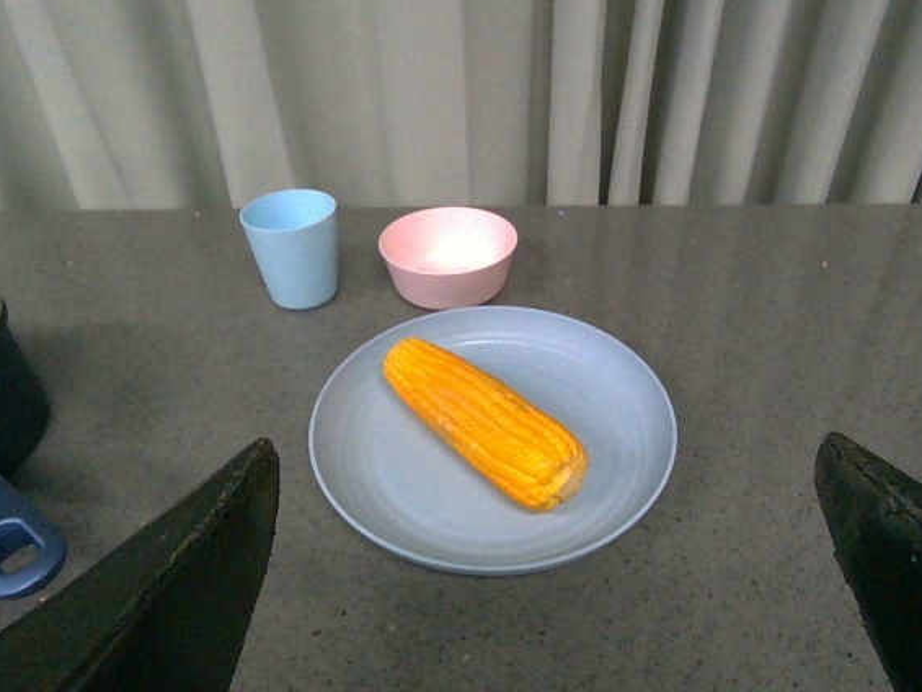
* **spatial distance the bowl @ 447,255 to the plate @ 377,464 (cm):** 26.0
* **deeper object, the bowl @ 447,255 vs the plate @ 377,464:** bowl
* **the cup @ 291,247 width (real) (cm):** 6.6
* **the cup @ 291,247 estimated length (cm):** 10.2
